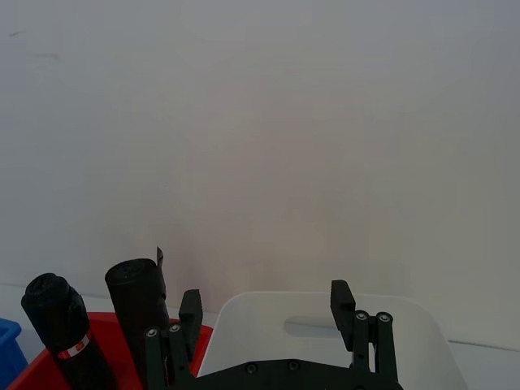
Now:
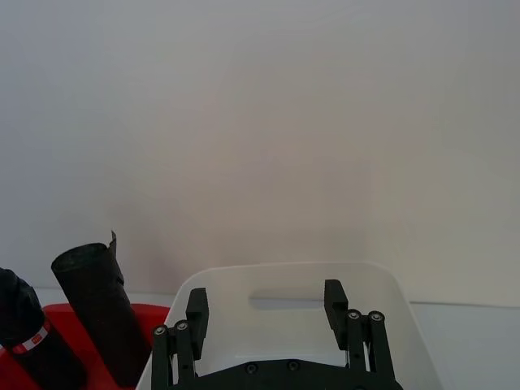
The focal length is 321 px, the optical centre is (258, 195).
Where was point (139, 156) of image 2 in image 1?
[186, 177]
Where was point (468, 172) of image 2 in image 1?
[504, 219]
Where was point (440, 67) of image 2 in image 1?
[486, 120]
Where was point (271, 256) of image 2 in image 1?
[302, 283]
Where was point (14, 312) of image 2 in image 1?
[64, 318]
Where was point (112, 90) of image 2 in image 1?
[170, 116]
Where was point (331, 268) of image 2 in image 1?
[366, 301]
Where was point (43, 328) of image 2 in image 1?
[86, 336]
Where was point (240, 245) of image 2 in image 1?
[272, 270]
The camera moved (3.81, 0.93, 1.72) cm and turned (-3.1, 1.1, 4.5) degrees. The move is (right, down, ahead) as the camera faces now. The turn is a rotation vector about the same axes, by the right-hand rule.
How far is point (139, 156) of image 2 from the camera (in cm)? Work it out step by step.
Match in image 1: (186, 177)
Lens distortion: small
Corrected for the turn = (186, 177) rotated by (3.1, -1.1, -4.5) degrees = (177, 165)
Disparity in x = 177 - 139 = 38 px
Pixels from centre = 177 - 258 = -81 px
Depth = (focal length * move right - pixels from centre * move ahead) / disparity = (321 * 3.81 - (-81) * 1.72) / 38 = (1223.01 - (-139.32)) / 38 = 1362.33 / 38 = 35.9 cm
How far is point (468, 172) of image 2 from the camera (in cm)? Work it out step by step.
Match in image 1: (504, 219)
Lens distortion: small
Corrected for the turn = (504, 219) rotated by (3.1, -1.1, -4.5) degrees = (495, 183)
Disparity in x = 495 - 468 = 27 px
Pixels from centre = 495 - 258 = 237 px
Depth = (focal length * move right - pixels from centre * move ahead) / disparity = (321 * 3.81 - 237 * 1.72) / 27 = (1223.01 - 407.64) / 27 = 815.37 / 27 = 30.2 cm
